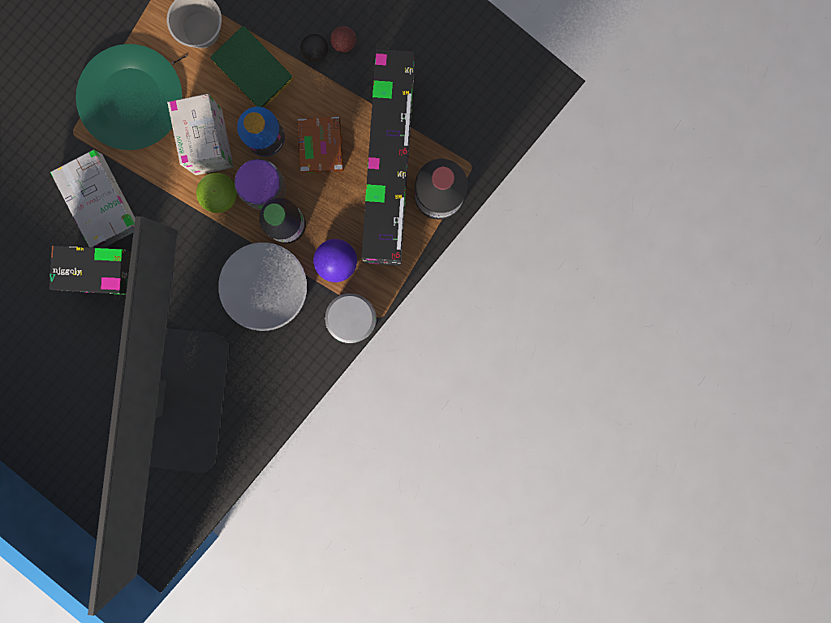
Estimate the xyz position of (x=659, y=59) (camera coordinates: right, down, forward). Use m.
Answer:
(0.487, -0.503, 3.149)

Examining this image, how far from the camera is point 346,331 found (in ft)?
7.680

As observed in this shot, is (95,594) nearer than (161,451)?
Yes

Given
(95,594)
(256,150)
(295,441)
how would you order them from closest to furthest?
(95,594) < (256,150) < (295,441)

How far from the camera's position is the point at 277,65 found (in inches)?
95.48

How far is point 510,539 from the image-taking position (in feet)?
10.307

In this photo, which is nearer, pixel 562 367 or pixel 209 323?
pixel 209 323

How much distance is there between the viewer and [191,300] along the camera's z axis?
8.043 ft

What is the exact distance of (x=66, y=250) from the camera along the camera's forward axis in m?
2.285

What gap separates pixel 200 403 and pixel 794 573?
1.350m

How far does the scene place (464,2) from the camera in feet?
8.058

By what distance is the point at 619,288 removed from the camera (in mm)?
3146

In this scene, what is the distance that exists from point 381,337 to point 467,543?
17.48 inches

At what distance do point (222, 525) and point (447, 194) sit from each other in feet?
3.846

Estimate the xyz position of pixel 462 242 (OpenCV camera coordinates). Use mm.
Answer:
(95, -138, 3145)

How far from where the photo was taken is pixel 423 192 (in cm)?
224.6

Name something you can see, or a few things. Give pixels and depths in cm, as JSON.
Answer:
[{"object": "cup", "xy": [195, 22], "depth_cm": 244.9}, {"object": "bottle", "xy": [282, 221], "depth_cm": 222.6}]

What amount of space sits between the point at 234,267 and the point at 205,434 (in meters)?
0.263
